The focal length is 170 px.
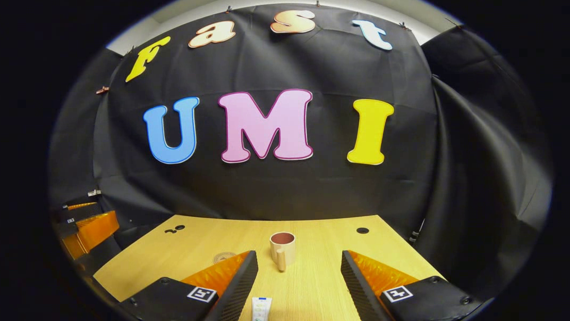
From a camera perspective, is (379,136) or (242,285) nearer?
(242,285)

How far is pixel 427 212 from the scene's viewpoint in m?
0.586

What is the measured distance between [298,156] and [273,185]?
17.5 cm

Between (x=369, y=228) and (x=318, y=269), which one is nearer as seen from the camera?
(x=318, y=269)

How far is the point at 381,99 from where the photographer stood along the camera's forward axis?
60.4 centimetres

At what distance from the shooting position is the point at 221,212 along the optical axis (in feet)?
2.555

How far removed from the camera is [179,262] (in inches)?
15.66

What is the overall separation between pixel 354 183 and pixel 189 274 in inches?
29.71

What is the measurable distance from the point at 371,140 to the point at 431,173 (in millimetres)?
415

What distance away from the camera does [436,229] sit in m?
0.506

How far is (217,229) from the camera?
2.238ft

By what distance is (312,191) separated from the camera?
0.718 meters

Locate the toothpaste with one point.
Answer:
(260,311)

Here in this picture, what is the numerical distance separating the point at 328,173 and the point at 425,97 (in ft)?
2.212

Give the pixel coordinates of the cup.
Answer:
(282, 249)

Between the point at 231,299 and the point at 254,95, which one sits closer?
the point at 231,299

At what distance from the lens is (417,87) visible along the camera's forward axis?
0.570 meters

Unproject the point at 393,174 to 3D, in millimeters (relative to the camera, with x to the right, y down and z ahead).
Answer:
(496, 61, 665)

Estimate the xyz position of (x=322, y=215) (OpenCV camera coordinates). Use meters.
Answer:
(0.176, 0.290, 0.748)
